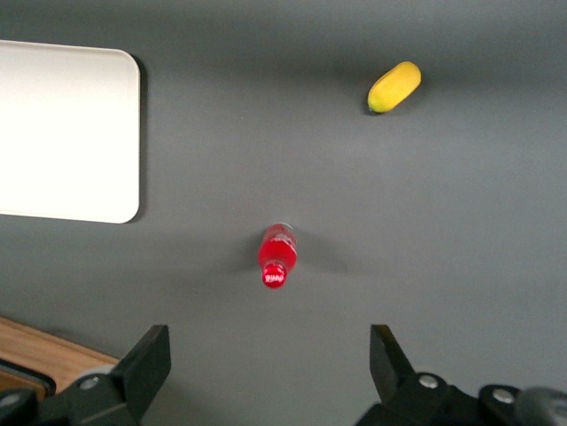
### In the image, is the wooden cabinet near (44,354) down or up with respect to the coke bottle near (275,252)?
down

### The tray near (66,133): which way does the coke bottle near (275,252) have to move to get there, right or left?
left

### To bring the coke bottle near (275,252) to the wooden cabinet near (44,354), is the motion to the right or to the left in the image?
left

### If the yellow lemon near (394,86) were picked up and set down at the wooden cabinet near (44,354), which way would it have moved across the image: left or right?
left

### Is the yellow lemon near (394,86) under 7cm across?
yep

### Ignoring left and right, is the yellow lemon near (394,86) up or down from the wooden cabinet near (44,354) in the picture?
up

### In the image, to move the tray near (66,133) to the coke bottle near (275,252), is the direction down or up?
down

